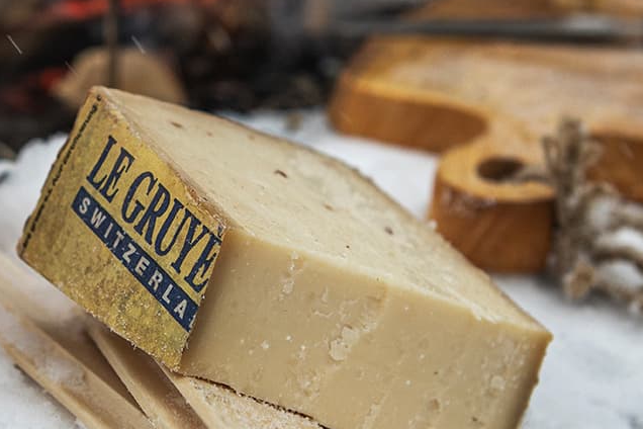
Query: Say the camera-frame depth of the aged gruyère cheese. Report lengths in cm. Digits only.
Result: 51.9
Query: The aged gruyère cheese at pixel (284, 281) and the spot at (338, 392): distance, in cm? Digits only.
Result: 4.6
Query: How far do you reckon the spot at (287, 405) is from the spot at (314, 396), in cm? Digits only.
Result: 1.0
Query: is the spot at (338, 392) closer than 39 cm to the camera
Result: No.
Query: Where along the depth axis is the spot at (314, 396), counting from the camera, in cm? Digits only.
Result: 53.6
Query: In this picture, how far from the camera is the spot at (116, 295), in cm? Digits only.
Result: 54.0
